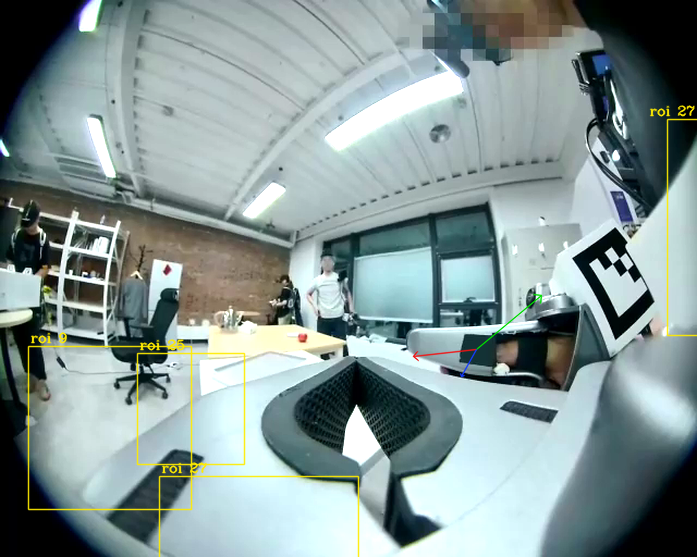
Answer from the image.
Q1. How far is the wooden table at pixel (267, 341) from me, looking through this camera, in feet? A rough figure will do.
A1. approximately 4 feet

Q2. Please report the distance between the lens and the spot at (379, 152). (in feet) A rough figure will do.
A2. approximately 6 feet

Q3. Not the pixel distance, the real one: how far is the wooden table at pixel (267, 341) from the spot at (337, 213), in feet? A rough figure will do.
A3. approximately 9 feet

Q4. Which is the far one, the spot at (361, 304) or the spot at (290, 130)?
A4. the spot at (361, 304)

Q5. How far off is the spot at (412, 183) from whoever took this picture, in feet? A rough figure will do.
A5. approximately 7 feet

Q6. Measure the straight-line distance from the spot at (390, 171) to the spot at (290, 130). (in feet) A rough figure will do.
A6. approximately 5 feet

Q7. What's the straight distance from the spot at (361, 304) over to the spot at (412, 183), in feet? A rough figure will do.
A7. approximately 8 feet

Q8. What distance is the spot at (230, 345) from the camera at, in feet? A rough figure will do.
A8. approximately 3 feet

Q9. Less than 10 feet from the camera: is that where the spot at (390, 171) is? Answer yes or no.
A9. yes

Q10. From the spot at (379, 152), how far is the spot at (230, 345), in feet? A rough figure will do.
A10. approximately 8 feet

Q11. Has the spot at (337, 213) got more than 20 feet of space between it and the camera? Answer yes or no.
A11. no

